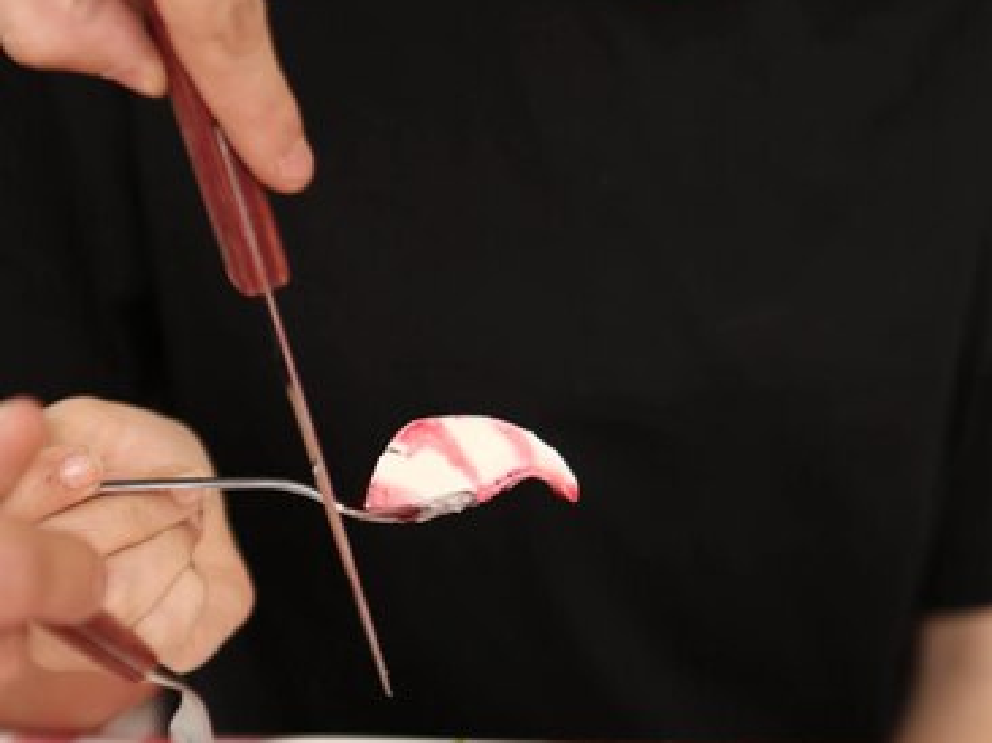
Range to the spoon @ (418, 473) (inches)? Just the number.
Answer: 34.5
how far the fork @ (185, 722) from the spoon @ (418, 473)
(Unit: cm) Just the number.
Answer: 8.7
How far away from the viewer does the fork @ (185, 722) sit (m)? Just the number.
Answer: 0.847
